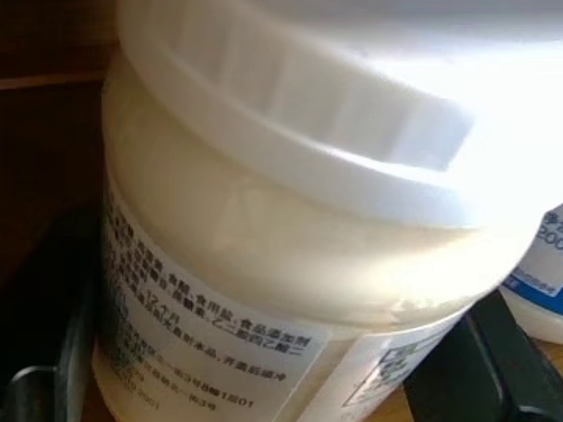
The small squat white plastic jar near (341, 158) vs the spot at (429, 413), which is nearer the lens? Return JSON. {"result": "small squat white plastic jar near (341, 158)"}
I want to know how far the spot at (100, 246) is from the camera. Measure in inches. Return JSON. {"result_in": 3.3}
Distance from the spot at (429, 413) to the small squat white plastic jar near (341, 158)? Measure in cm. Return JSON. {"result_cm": 5.3}
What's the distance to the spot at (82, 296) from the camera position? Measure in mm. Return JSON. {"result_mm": 76}
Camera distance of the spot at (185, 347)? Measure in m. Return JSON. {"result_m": 0.071}
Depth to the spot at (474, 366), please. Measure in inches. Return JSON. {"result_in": 3.1}
